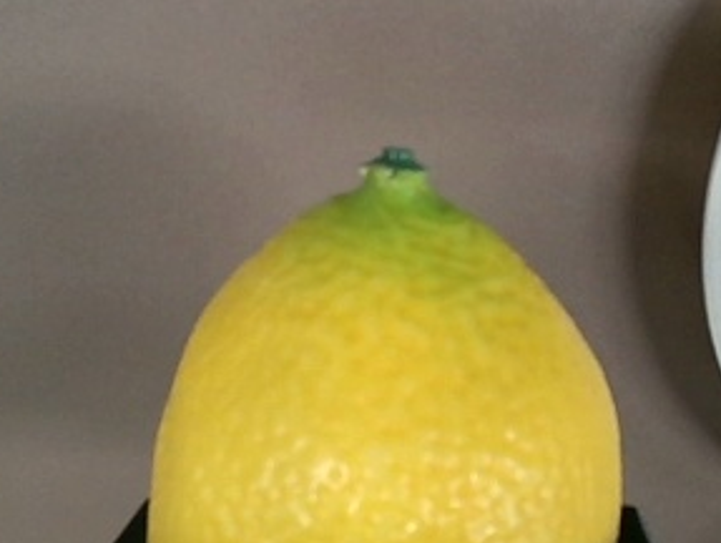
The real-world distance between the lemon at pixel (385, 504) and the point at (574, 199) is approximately 6.2 inches.
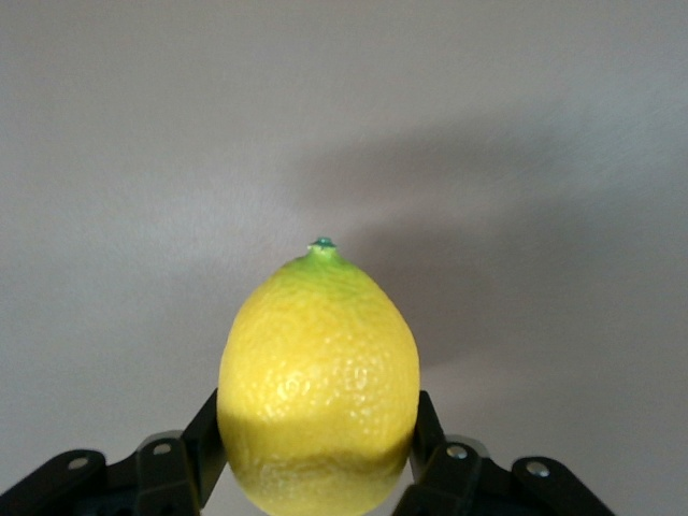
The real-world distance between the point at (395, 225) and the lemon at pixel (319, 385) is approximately 4.9 inches.
